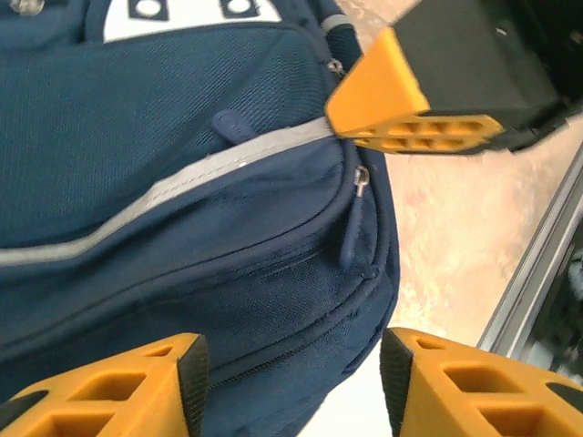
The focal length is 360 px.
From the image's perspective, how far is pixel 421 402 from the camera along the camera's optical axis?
67mm

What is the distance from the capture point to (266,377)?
0.466 ft

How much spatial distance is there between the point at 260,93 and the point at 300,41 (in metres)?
0.045

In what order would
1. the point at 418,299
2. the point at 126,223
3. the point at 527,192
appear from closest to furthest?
1. the point at 126,223
2. the point at 418,299
3. the point at 527,192

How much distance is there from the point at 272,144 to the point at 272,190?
0.74 inches

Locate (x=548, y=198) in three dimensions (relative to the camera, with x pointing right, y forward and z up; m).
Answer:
(0.300, 0.404, 0.020)

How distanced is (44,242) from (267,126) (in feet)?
0.362

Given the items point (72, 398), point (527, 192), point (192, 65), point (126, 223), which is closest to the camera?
point (72, 398)

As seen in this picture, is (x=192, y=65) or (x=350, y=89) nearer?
(x=350, y=89)

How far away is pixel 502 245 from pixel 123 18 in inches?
14.96

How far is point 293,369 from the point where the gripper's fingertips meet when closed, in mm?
59

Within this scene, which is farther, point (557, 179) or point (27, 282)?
point (557, 179)

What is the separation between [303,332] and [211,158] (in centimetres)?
7.9

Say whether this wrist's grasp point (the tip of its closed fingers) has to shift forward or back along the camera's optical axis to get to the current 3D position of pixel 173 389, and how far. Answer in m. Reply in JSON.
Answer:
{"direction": "back", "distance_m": 0.023}

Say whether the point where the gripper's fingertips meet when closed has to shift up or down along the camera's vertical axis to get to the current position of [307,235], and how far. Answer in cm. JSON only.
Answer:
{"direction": "up", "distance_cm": 2.7}

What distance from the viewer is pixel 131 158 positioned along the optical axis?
166 mm

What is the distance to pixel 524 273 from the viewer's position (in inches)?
13.89

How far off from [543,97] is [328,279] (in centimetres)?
10.3

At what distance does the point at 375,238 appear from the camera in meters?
0.160

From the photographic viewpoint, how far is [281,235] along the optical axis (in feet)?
0.447

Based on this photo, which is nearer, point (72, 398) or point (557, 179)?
point (72, 398)

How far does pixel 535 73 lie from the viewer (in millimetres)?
125

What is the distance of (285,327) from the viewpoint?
142mm

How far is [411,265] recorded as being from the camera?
1.049ft

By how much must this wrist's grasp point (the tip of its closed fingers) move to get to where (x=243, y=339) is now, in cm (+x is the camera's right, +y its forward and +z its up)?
(-1.8, 4.8, -1.5)

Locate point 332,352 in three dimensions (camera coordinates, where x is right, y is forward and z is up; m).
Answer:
(0.019, 0.153, -0.059)

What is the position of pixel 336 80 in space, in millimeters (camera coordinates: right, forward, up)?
(24, 174, 67)
